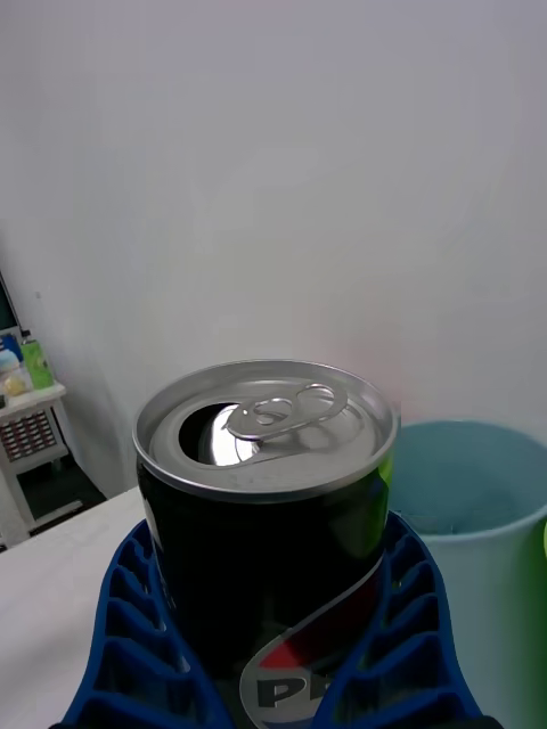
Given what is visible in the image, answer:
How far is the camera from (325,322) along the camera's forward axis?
20.45 inches

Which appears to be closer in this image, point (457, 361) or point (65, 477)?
point (457, 361)

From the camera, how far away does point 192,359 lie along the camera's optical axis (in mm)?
873

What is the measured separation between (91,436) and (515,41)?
226.2 centimetres

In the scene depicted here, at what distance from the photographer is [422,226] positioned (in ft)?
1.242

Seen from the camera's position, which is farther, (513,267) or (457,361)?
(457,361)

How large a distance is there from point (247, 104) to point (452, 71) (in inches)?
9.95

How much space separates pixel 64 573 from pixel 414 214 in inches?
27.55

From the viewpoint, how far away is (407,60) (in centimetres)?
34.1

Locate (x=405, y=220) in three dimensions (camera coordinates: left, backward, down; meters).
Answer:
(-0.119, -0.390, -0.129)

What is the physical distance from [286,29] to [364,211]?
190 millimetres

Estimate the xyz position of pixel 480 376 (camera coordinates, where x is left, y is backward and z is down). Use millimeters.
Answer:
(-181, -382, 7)

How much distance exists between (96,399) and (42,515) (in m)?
1.314

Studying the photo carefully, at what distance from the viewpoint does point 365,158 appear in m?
0.402

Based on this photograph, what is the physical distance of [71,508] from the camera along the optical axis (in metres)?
2.641

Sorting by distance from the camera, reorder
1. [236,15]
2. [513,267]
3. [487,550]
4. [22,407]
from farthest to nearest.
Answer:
1. [22,407]
2. [236,15]
3. [513,267]
4. [487,550]

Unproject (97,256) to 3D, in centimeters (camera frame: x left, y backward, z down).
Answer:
(43.8, -114.2, -28.5)

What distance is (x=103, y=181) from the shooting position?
3.063 feet

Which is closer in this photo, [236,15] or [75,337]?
[236,15]

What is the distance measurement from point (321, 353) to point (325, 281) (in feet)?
0.301

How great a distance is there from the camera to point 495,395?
377 millimetres

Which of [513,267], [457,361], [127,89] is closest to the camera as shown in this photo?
[513,267]

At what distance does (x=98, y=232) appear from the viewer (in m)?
1.066
